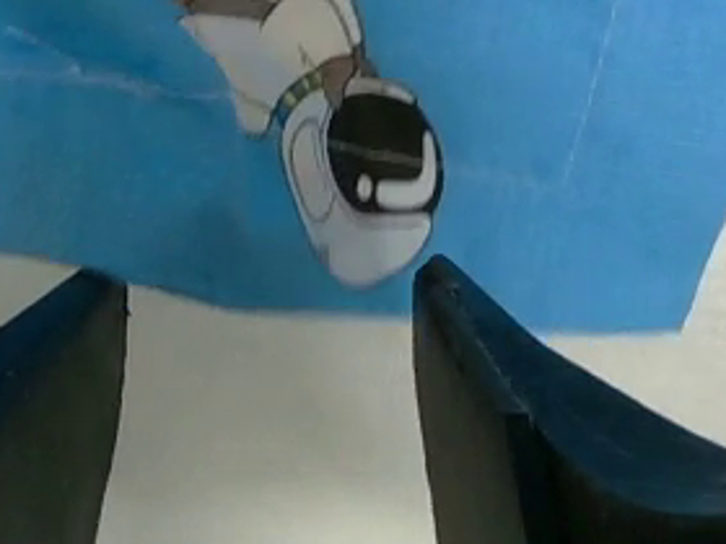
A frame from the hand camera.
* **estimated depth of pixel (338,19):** 16.5 centimetres
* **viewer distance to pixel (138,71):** 16.6 centimetres
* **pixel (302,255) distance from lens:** 18.6 centimetres
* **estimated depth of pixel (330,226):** 18.4 centimetres
